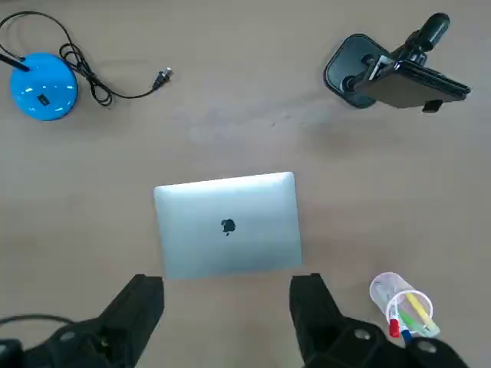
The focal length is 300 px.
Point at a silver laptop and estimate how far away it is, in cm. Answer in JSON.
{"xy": [224, 226], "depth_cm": 64.8}
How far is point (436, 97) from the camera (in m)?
0.285
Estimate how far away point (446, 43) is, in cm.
60.5
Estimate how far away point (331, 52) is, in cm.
61.2
